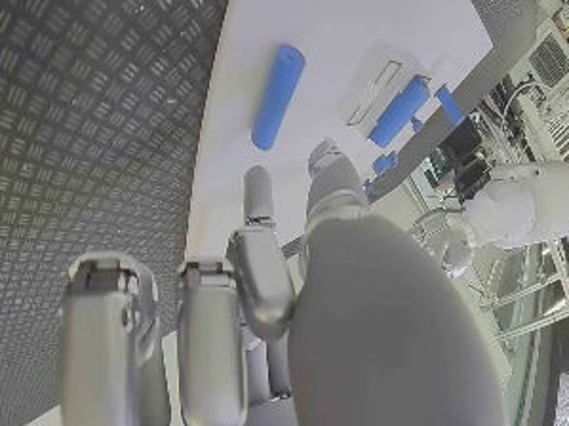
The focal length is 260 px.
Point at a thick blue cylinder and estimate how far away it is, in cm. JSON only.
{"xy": [290, 63], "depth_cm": 10.6}
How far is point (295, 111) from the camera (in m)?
0.163
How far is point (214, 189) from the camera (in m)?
0.176
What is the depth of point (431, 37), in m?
0.178
